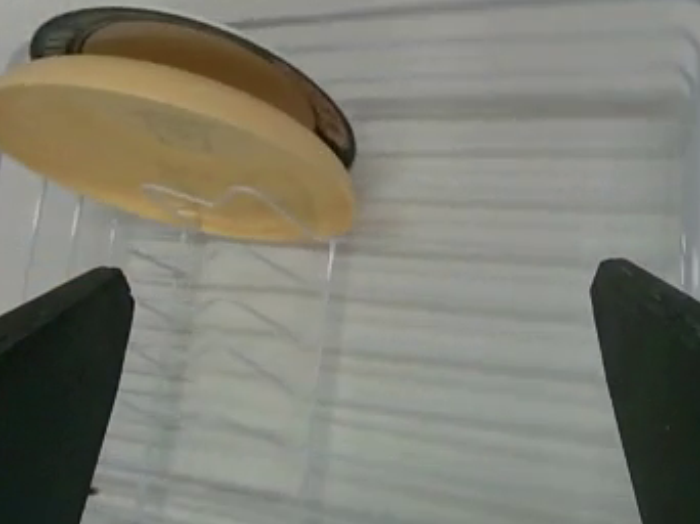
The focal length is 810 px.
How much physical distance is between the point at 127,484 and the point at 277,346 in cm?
13.4

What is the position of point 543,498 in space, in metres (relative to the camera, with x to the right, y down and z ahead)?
(0.098, 0.118, 0.417)

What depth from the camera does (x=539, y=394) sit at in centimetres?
42.5

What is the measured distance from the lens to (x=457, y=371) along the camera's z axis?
447mm

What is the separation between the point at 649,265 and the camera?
0.41 m

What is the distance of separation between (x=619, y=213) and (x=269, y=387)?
0.23 metres

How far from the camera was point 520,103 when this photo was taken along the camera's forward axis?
1.482 feet

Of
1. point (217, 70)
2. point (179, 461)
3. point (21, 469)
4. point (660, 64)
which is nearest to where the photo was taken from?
point (21, 469)

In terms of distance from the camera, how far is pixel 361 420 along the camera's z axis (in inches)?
18.39

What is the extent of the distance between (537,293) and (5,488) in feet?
1.17

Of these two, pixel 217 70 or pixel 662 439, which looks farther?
pixel 217 70

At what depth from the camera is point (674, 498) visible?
0.366 ft

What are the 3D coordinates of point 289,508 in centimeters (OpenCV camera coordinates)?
(-3.4, 13.9, 47.8)

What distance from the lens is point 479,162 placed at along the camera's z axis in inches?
18.01

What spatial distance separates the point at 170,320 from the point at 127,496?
11.1cm

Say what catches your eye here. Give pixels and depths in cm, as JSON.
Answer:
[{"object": "dark plate", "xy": [203, 46], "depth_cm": 35.9}]

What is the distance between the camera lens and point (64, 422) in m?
0.12

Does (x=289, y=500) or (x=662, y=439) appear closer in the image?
(x=662, y=439)
